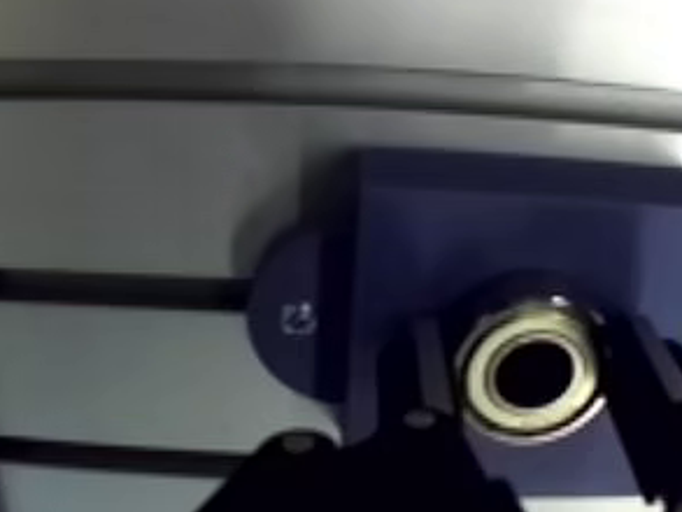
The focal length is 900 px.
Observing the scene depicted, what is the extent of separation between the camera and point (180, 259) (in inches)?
7.85

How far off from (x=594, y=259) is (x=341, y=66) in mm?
65

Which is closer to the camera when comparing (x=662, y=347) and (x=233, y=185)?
(x=662, y=347)

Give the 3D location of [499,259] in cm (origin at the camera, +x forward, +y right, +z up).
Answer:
(17.3, 3.1, -0.1)

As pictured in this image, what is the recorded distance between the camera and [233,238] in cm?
19.7

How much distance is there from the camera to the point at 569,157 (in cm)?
18.8

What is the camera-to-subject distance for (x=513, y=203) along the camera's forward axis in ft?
0.554

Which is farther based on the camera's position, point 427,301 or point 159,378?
point 159,378

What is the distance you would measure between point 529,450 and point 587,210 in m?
0.056

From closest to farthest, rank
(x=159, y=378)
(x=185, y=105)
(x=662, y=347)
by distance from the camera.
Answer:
1. (x=662, y=347)
2. (x=185, y=105)
3. (x=159, y=378)

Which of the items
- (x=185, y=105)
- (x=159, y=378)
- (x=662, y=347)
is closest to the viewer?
(x=662, y=347)

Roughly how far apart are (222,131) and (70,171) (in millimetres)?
35

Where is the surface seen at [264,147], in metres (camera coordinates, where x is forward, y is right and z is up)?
(0.189, -0.016, 0.023)

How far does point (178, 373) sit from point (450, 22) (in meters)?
0.104

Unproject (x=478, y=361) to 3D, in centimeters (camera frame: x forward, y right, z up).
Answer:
(17.1, 2.7, -2.1)

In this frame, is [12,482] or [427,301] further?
[12,482]

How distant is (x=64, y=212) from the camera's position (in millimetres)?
194

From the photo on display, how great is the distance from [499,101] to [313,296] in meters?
0.058

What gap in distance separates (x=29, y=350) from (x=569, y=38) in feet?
0.477

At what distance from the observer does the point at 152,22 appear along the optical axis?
0.577ft

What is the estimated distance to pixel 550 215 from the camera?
0.557 ft

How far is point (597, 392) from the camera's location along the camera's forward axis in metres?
0.174

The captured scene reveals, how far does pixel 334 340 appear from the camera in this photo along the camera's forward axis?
0.640ft
